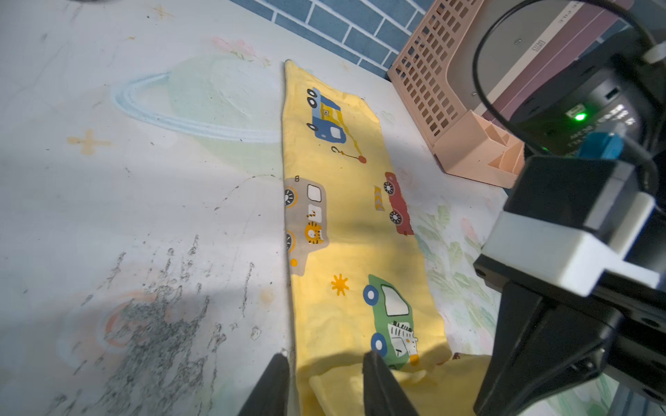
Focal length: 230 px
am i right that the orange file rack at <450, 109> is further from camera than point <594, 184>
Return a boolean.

true

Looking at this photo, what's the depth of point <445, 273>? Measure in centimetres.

31.5 cm

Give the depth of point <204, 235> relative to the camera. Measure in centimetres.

18.2 cm

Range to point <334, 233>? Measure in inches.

9.4 in

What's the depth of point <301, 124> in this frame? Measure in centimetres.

30.0 cm

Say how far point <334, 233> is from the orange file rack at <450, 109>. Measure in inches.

14.9 in

